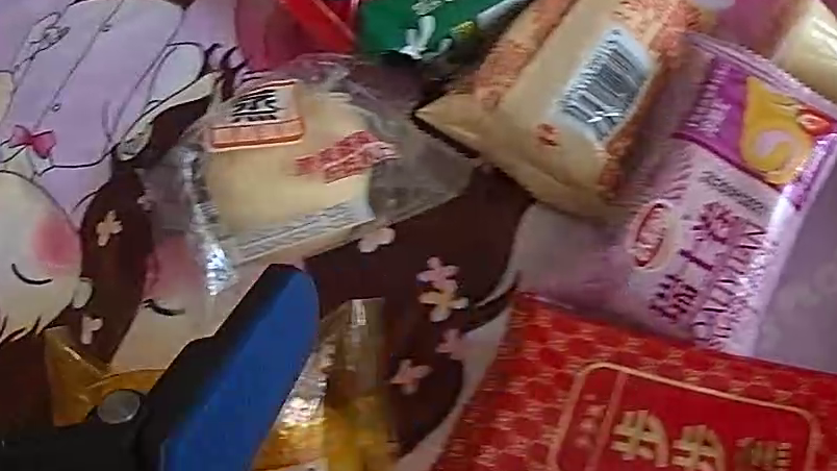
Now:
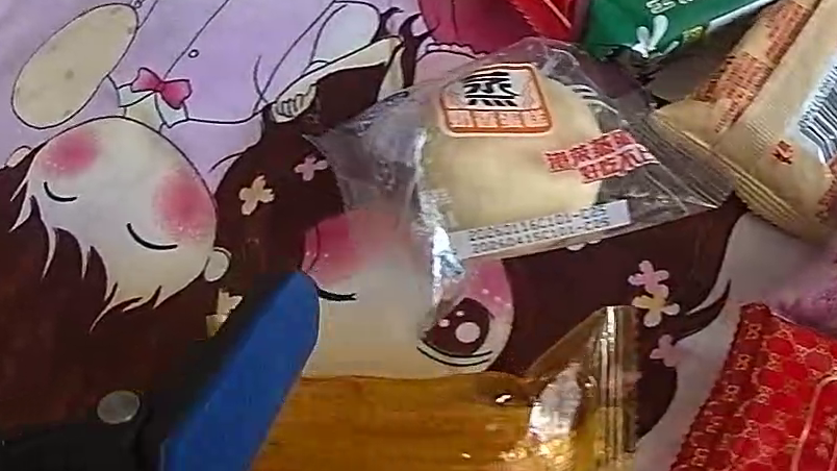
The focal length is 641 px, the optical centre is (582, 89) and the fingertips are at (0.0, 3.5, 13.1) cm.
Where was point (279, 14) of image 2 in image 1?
[123, 62]
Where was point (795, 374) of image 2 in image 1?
[553, 362]
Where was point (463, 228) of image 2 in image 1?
[231, 236]
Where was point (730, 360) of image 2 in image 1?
[499, 349]
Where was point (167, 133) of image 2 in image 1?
[38, 181]
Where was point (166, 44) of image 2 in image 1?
[35, 102]
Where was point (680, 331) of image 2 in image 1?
[468, 324]
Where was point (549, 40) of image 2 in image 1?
[330, 54]
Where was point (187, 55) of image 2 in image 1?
[52, 110]
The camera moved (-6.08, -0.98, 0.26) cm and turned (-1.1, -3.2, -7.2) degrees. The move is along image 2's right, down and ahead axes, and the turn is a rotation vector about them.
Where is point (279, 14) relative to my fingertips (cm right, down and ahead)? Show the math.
In image 1: (123, 62)
Lens distortion: too large to triangulate
Depth ~ 22.6 cm
Right of the camera ~ -11.7 cm
Down from the camera ~ -2.9 cm
From the fingertips = (right, down, depth) - fingertips = (-11.7, -2.9, 22.6) - (0.0, 3.5, 13.1) = (-11.7, -6.4, 9.5) cm
Between the fingers? no
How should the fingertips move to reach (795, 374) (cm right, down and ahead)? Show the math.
In image 1: (553, 362)
Lens distortion: too large to triangulate
Depth ~ 14.3 cm
Right of the camera ~ 5.3 cm
Down from the camera ~ 7.1 cm
From the fingertips = (right, down, depth) - fingertips = (5.3, 7.1, 14.3) - (0.0, 3.5, 13.1) = (5.3, 3.6, 1.2) cm
Between the fingers? no
